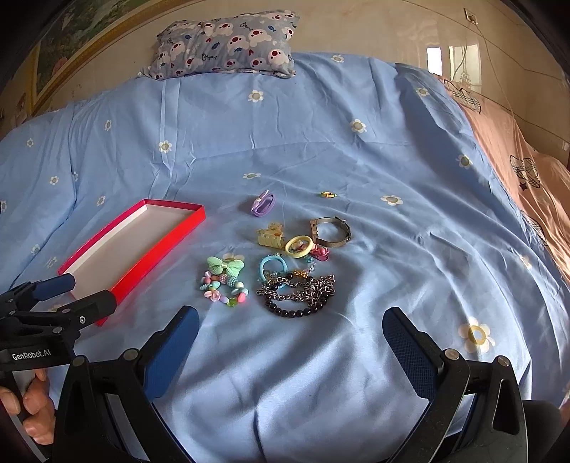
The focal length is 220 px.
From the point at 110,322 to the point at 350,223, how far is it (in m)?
0.375

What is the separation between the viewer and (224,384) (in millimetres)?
147

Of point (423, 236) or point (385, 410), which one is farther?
point (423, 236)

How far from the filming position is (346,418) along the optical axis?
0.124 m

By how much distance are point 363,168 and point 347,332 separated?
444mm

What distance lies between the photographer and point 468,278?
8.29 inches

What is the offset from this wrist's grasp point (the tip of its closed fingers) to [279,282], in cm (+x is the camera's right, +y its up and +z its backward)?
(-1.2, -0.6, -11.3)

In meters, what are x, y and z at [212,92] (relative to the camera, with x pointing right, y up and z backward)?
(-0.247, 0.483, -0.541)

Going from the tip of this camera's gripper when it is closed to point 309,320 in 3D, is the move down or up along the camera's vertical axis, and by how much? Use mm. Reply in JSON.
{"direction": "down", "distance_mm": 37}

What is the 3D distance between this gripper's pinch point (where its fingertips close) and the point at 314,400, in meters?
0.087

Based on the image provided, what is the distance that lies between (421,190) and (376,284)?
0.369 meters

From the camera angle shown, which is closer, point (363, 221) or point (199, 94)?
point (363, 221)

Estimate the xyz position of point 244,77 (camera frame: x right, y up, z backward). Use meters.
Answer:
(-0.143, 0.530, -0.540)

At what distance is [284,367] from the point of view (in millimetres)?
160

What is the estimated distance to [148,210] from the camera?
44.8 centimetres

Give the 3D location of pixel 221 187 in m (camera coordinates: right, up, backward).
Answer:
(-0.160, 0.132, -0.483)

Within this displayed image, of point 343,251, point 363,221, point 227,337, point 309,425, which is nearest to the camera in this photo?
point 309,425

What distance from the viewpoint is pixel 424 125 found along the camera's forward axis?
488 mm

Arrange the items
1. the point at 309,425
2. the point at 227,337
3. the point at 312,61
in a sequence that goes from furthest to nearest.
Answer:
the point at 312,61 → the point at 227,337 → the point at 309,425

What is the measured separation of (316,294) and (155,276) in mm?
222

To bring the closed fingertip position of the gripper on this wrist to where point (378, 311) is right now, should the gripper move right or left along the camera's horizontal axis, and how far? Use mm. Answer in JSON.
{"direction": "right", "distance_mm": 87}

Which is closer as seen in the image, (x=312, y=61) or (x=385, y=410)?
(x=385, y=410)

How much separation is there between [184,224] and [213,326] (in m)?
0.215

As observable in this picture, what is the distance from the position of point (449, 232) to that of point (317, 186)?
0.925 ft

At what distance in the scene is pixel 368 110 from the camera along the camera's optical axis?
1.762 ft

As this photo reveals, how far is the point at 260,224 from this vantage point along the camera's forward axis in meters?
0.353

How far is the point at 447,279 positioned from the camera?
0.707 ft
